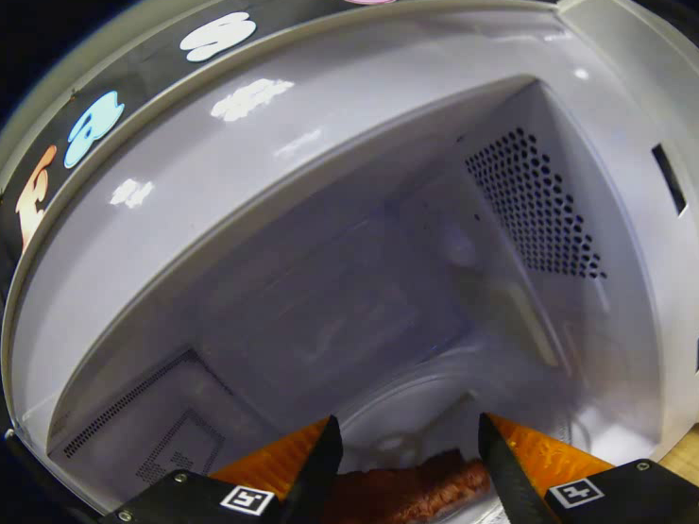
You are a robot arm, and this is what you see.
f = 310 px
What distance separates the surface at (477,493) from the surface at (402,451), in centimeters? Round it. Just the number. 8
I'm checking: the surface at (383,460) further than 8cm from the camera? yes
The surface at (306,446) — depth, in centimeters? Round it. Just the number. 10
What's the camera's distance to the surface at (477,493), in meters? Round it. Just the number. 0.10
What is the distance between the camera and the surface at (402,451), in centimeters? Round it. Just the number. 17
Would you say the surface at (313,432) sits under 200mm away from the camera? yes
